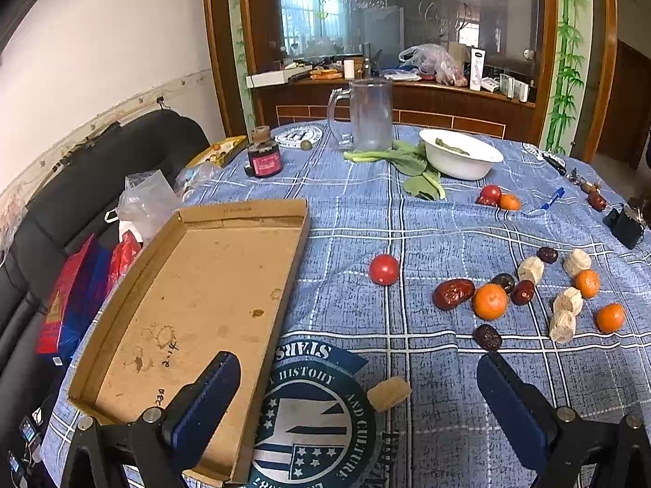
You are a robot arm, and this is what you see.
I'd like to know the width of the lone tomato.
1.2 in

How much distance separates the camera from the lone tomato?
10.5 in

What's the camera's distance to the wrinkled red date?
9.5 in

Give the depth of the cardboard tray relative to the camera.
10.7 in

